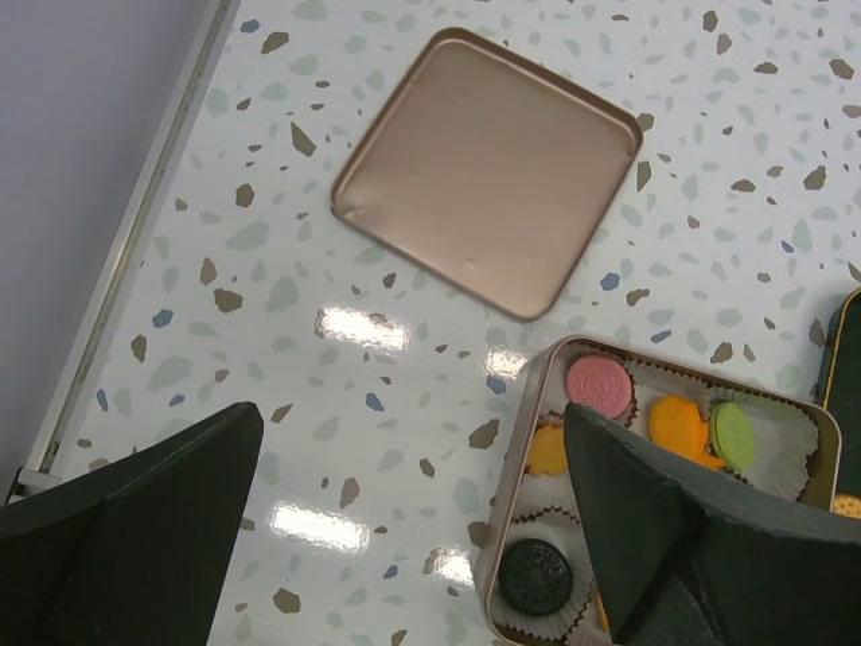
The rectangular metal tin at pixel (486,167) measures nineteen centimetres across.
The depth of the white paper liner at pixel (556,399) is thirty-seven centimetres.
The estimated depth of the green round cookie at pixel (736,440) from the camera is thirty-four centimetres.
